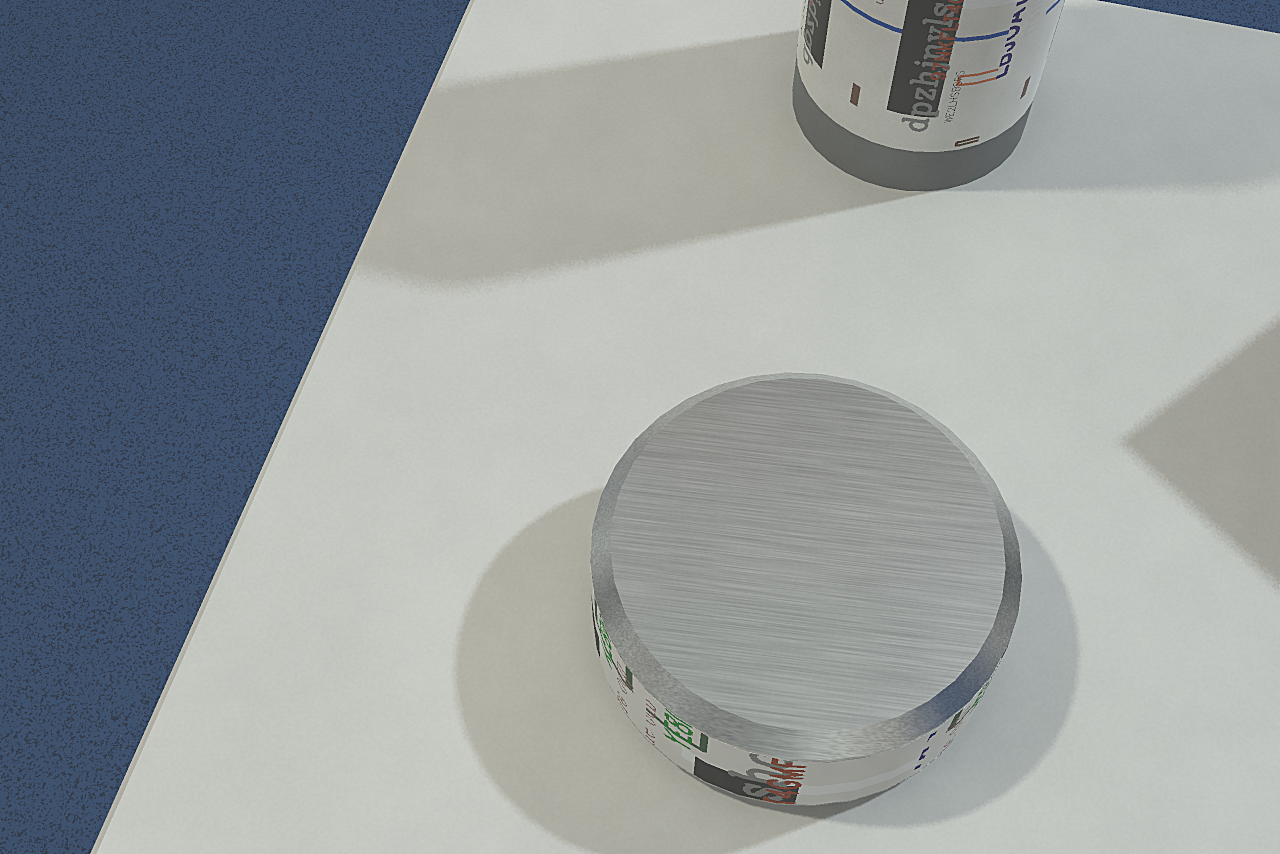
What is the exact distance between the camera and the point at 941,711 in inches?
11.46

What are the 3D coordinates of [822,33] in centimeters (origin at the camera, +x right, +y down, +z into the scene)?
(4.3, -9.4, 37.4)

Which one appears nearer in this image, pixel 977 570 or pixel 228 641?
pixel 977 570

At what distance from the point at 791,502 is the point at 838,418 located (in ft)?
0.073

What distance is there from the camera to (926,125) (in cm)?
37.7

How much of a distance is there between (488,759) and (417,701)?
20 mm

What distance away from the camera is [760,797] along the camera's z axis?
1.015 feet

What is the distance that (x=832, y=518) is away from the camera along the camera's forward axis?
12.18 inches

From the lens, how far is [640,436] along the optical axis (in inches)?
12.71

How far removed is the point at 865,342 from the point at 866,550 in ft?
0.267

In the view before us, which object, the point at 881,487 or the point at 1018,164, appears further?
the point at 1018,164

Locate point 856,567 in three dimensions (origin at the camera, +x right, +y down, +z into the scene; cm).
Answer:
(4.2, 2.7, 30.4)

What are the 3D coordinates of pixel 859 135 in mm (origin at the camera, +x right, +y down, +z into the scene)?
(54, -72, 387)

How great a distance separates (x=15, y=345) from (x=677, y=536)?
123.5 cm

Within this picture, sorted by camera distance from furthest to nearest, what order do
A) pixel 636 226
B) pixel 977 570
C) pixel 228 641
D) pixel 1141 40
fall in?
pixel 1141 40 > pixel 636 226 > pixel 228 641 > pixel 977 570

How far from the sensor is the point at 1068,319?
1.237 feet

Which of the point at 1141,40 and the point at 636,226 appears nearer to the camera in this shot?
the point at 636,226

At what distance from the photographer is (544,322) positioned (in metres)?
0.376

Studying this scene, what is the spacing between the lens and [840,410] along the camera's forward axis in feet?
1.057

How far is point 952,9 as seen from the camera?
34.5 cm

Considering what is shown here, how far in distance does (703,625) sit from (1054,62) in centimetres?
20.8

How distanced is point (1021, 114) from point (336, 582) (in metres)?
0.201

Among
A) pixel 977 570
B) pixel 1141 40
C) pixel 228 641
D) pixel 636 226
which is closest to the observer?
pixel 977 570
